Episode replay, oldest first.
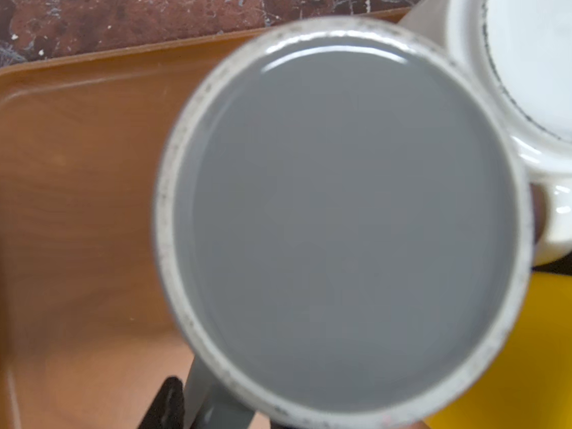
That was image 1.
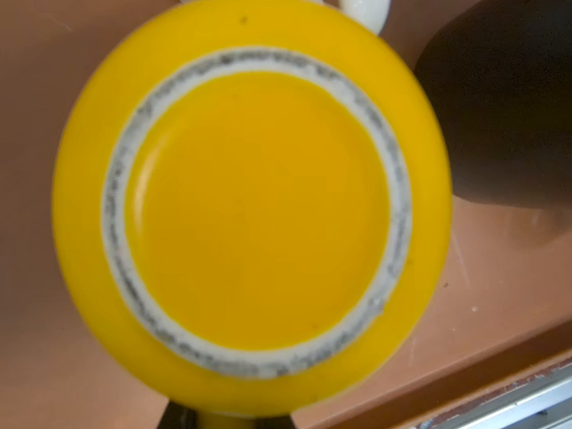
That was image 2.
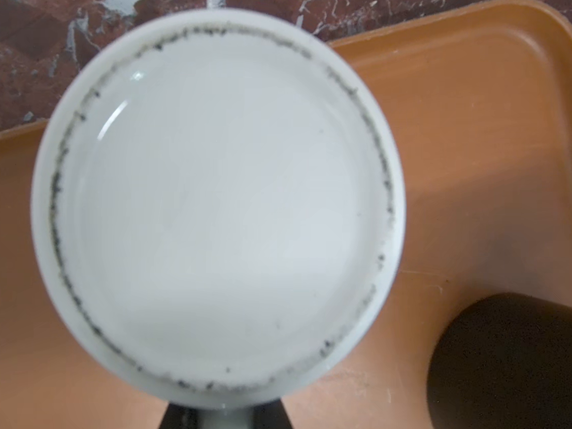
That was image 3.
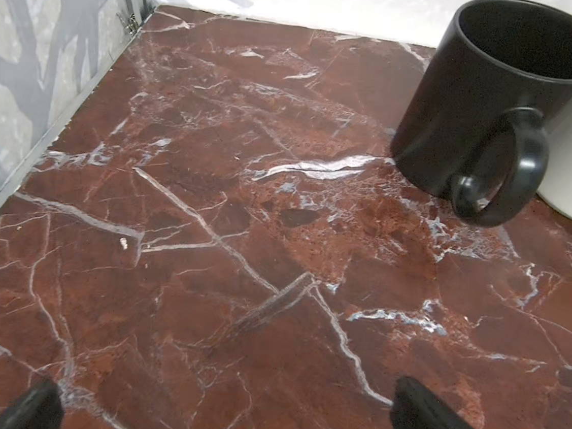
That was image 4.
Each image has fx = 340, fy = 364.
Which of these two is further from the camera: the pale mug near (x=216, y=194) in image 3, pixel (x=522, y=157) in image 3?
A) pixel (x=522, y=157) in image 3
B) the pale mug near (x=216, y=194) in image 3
A) pixel (x=522, y=157) in image 3
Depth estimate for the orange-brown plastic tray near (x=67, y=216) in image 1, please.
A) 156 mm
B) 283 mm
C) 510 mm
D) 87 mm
A) 156 mm
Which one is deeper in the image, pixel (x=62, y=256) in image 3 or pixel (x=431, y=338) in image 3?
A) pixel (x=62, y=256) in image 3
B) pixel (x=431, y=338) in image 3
B) pixel (x=431, y=338) in image 3
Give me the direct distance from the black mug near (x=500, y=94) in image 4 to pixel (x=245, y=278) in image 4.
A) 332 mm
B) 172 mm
B) 172 mm
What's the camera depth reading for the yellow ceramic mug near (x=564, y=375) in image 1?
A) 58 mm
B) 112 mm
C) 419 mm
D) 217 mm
B) 112 mm
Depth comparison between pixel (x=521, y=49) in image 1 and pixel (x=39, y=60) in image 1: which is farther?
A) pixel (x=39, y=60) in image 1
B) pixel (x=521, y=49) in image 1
A) pixel (x=39, y=60) in image 1
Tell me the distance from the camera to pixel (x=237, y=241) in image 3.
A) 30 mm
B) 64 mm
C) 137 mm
B) 64 mm
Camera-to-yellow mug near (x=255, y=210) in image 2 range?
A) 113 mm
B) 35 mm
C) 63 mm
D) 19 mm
C) 63 mm
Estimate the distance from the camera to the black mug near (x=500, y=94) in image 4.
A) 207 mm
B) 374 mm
A) 207 mm
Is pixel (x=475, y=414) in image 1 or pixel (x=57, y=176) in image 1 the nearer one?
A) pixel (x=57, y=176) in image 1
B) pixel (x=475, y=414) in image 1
B) pixel (x=475, y=414) in image 1
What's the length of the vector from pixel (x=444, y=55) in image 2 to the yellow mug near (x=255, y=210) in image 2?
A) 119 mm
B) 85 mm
A) 119 mm
